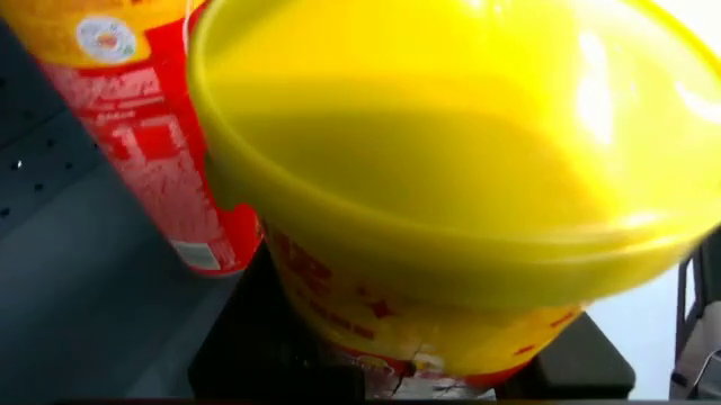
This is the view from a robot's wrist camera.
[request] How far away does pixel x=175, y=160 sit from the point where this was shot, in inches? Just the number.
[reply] 6
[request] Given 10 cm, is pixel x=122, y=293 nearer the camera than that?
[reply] no
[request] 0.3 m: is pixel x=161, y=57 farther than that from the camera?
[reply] no
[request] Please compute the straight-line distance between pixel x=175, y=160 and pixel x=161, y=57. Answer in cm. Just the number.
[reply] 5
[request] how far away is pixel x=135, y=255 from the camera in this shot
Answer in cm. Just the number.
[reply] 26
